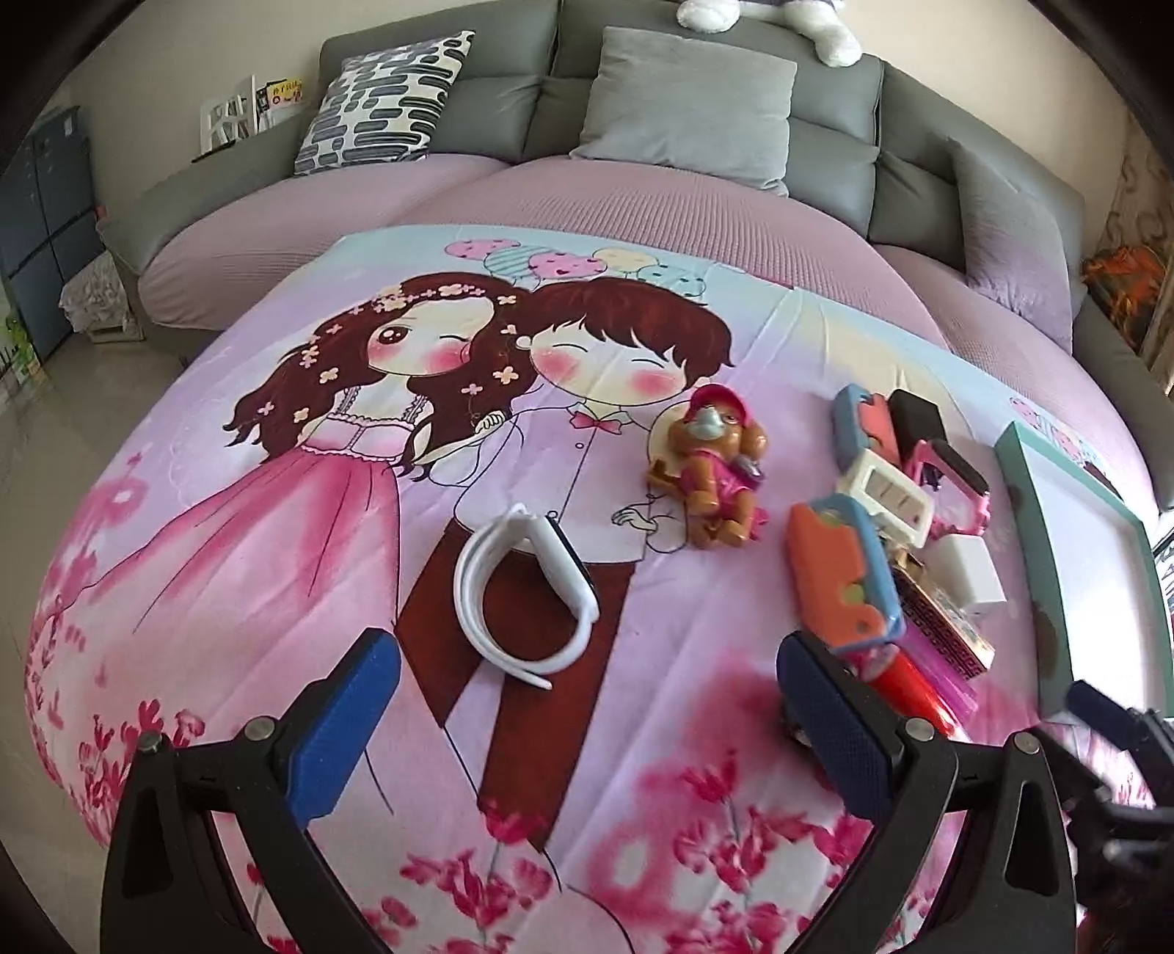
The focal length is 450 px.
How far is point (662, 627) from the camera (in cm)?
16.5
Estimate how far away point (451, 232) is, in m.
0.37
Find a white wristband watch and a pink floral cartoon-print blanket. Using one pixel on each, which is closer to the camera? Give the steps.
White wristband watch: at (486, 548), depth ≈ 15.7 cm
Pink floral cartoon-print blanket: at (425, 379), depth ≈ 23.2 cm
Comparison: 15.7 < 23.2
Closer to the camera: white wristband watch
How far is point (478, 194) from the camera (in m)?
0.49
